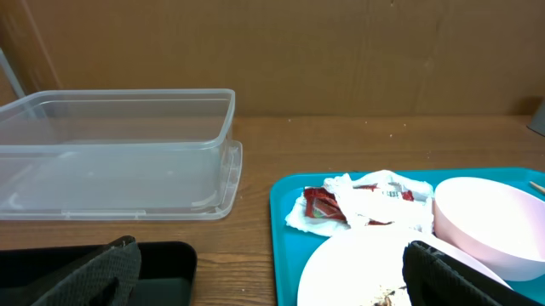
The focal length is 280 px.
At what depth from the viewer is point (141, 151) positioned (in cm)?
29.7

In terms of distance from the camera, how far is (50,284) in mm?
61

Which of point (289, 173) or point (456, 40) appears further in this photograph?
point (456, 40)

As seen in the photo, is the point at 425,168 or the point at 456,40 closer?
the point at 425,168

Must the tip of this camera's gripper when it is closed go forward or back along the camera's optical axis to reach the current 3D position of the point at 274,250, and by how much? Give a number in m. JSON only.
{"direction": "forward", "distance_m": 0.182}

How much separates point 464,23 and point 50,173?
0.713 m

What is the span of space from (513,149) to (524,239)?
279 mm

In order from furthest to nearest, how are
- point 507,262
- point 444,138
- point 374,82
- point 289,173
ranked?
point 374,82, point 444,138, point 289,173, point 507,262

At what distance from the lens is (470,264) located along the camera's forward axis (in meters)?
0.249

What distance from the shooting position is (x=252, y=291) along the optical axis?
0.850 ft

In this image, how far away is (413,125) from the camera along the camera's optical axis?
57.8 centimetres

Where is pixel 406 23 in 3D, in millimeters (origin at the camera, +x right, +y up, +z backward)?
(253, 249, -521)

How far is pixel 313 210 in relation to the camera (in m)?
0.319

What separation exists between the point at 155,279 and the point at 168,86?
428 mm

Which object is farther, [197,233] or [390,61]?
[390,61]

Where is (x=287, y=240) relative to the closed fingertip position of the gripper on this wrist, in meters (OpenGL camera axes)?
(0.016, -0.062, -0.211)

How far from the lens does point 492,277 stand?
240 mm

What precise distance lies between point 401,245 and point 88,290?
274mm

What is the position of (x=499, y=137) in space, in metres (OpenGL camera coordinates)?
(0.442, 0.033, -0.535)

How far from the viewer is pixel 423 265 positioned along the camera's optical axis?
0.275ft

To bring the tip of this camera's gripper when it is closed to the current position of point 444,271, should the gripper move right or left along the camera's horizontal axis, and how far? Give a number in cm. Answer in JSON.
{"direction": "right", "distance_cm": 4.7}

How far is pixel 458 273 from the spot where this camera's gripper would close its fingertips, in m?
0.055

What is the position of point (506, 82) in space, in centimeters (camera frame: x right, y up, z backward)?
(49.9, 15.5, -58.6)

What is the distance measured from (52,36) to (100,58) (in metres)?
0.090

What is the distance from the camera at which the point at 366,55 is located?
0.552 m

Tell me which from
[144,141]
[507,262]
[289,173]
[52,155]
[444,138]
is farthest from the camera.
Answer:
[444,138]

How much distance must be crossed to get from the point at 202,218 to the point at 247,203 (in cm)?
6.1
